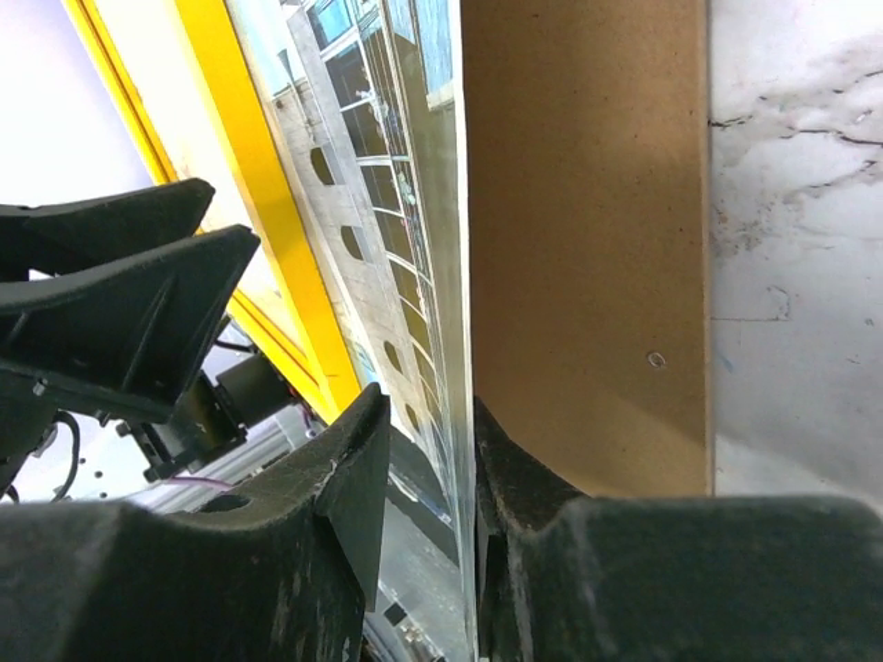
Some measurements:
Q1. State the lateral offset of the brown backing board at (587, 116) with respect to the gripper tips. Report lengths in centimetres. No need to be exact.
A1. right: 4 centimetres

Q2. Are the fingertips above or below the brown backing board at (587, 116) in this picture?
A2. below

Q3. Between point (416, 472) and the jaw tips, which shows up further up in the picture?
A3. the jaw tips

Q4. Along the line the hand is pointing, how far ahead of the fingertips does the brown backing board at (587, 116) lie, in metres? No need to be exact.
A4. approximately 0.03 metres

